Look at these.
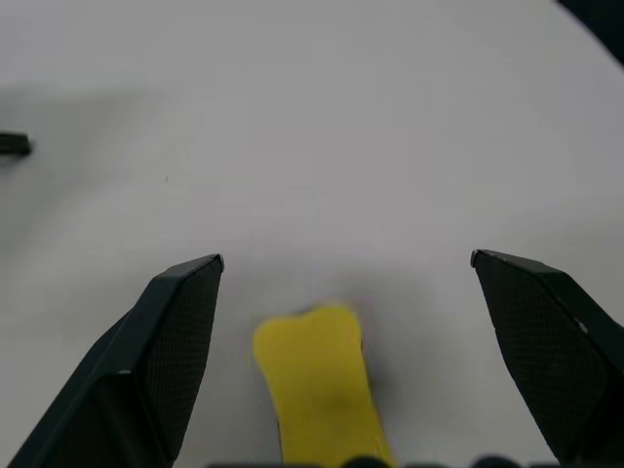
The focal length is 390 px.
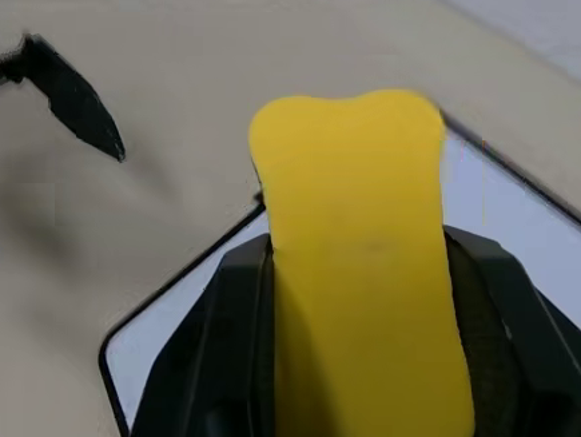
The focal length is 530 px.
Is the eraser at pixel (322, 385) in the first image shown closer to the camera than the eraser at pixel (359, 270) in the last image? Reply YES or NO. NO.
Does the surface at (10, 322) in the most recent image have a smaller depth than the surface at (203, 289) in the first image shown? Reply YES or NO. NO.
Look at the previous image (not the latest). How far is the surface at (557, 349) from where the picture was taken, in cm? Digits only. 7.0
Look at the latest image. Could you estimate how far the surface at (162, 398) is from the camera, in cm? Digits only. 6.4
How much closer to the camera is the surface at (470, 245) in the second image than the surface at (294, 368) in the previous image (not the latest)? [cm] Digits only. 4.0
